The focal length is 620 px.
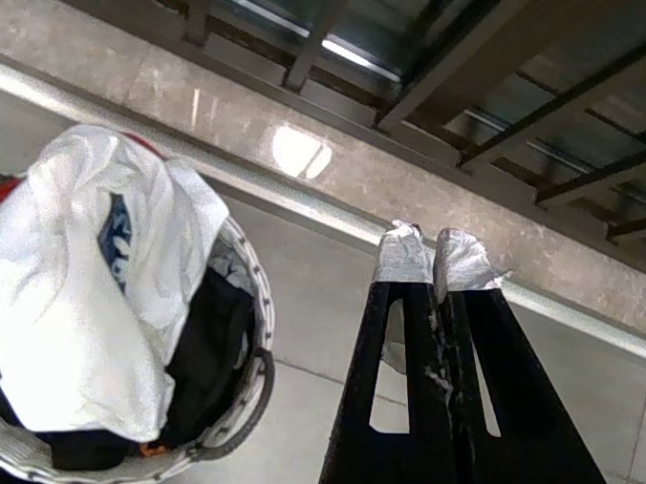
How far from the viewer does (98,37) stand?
836 millimetres

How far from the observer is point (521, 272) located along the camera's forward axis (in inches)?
36.36

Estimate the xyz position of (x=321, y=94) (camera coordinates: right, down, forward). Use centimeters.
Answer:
(0.0, -19.8, 84.3)

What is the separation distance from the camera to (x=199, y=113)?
854 millimetres

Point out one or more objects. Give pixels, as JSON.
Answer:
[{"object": "white garment", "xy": [78, 305]}, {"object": "laundry basket", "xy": [50, 476]}]

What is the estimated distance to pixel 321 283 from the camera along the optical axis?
1146mm

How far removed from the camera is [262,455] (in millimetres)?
1101

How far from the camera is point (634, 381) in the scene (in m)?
1.28

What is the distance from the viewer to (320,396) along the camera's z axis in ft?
3.72

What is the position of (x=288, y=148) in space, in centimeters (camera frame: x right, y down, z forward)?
(-4.6, -12.9, 86.6)

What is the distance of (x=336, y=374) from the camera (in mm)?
1132
